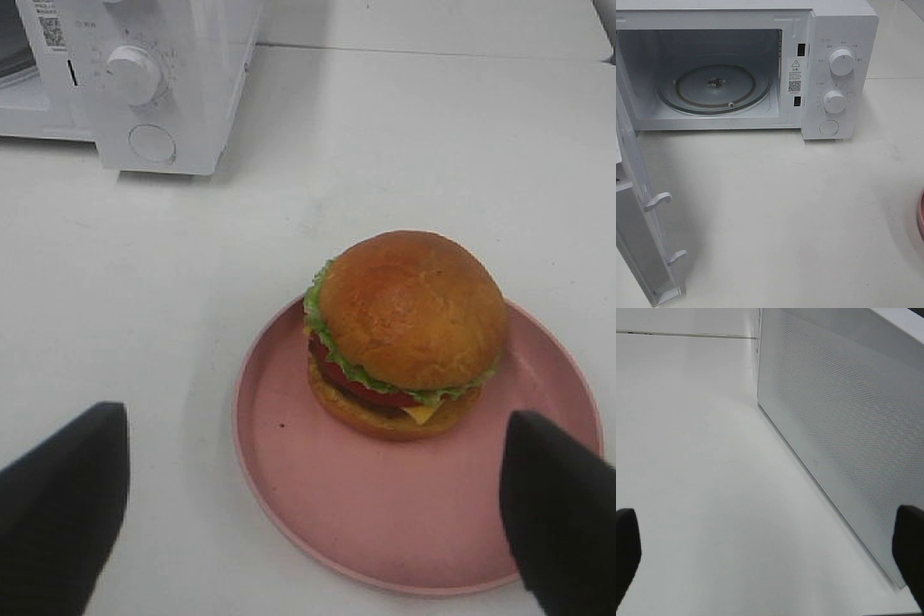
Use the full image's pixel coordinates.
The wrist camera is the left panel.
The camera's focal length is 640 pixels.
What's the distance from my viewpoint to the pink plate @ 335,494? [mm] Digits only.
356
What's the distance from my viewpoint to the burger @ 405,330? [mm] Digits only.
330
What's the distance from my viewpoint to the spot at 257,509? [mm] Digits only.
352
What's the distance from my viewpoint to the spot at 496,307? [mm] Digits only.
346
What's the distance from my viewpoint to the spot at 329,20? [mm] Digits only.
708
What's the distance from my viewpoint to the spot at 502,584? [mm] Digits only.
308
